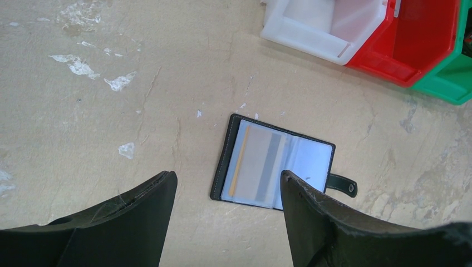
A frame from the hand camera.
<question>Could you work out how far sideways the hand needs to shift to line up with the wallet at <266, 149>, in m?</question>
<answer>Best guess: 0.040 metres right.</answer>
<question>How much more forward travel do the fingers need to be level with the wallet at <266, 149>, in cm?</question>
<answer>The wallet at <266, 149>: 10.4 centimetres.</answer>
